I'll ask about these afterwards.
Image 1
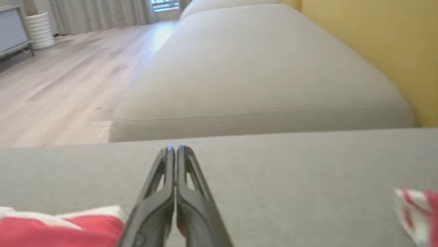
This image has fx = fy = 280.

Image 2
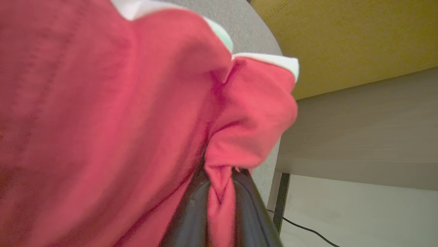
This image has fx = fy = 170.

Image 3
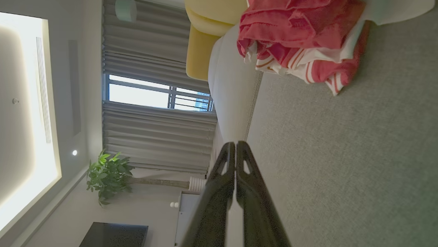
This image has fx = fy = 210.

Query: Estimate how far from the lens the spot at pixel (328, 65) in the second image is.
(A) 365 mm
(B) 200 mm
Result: (A) 365 mm
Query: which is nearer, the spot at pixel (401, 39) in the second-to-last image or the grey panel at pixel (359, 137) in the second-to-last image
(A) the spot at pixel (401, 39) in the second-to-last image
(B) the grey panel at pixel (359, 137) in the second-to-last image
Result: (A) the spot at pixel (401, 39) in the second-to-last image
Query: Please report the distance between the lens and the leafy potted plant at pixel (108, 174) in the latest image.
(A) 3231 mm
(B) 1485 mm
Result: (A) 3231 mm
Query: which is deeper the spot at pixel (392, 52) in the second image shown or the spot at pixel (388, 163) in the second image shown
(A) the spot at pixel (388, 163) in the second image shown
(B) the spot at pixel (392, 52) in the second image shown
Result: (A) the spot at pixel (388, 163) in the second image shown
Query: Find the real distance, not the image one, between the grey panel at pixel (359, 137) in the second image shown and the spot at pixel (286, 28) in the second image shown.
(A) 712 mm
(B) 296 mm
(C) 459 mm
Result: (B) 296 mm
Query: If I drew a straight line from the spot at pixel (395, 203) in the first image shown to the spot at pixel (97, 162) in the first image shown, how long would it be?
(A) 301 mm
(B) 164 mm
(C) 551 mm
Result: (A) 301 mm
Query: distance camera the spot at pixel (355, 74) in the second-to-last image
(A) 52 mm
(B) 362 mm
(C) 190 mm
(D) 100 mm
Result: (B) 362 mm
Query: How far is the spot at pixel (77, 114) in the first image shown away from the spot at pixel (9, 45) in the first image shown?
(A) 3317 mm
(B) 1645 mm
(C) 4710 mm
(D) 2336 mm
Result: (B) 1645 mm
